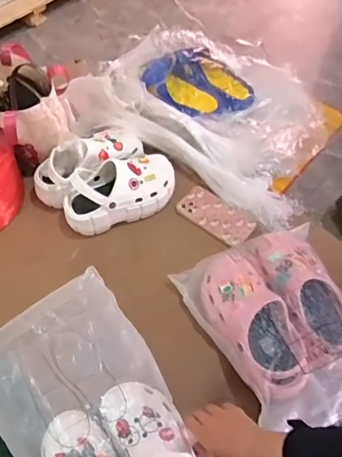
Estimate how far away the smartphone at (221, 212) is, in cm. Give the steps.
Opposite edges: (186, 195), (249, 237)
Actual span parallel to the image plane ≈ 16.3 cm
Span in pixels = √((249 − 186)² + (237 − 195)²) = 76 px
Focal length ≈ 430 px
Distance = focal length × actual span ÷ span in pixels = 430 × 16.3 ÷ 76 = 92.2 cm
